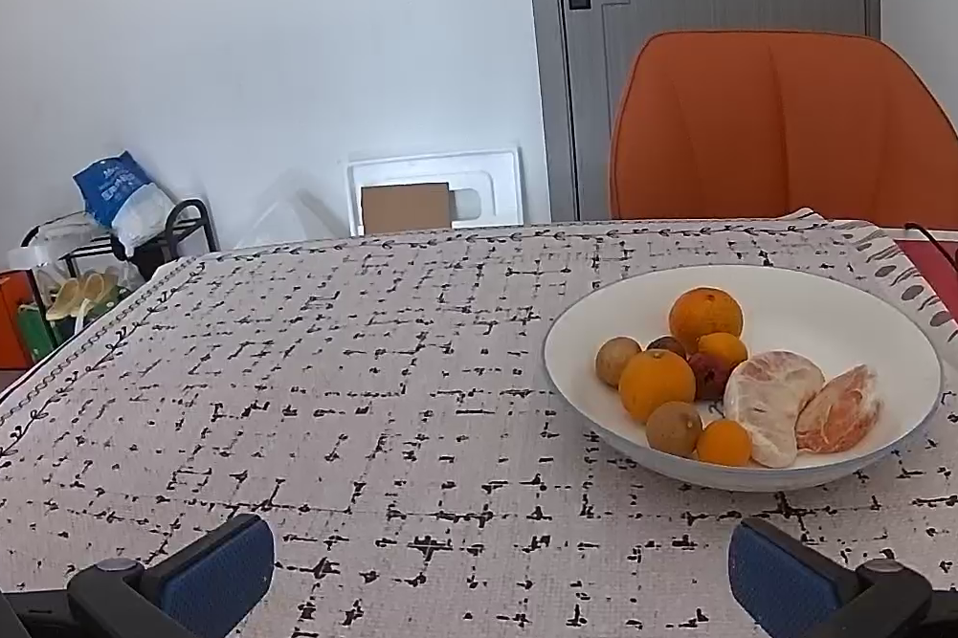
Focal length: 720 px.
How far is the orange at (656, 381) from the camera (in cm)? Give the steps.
Physical span ≈ 3.6 cm
Opposite edges: (621, 397), (689, 367)
Span in the image = √((689 − 621)² + (397 − 367)²) = 74 px
Distance from the camera = focal length × physical span / span in the image = 720 × 3.6 / 74 = 35.0 cm
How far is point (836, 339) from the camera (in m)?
0.373
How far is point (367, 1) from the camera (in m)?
1.638
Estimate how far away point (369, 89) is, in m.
1.749
